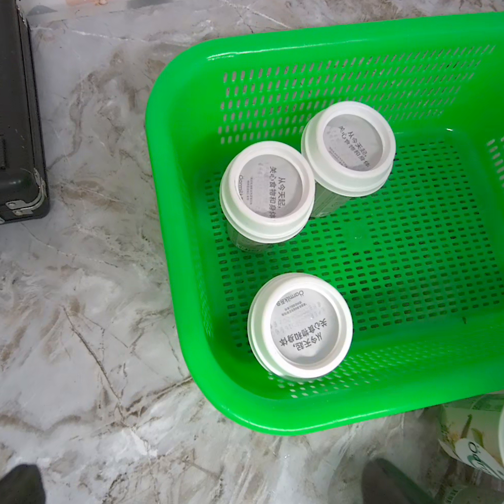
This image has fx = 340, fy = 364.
The gripper's remaining advance to be level with the green basket at pixel (484,264) is 24.2 cm.
The gripper's remaining advance to be level with the yogurt cup at pixel (300,323) is 13.8 cm.
Horizontally, the yogurt cup at pixel (300,323) is offset from the gripper to the right.
The left-right offset of the green basket at pixel (484,264) with respect to the end effector is 27.5 cm to the right.
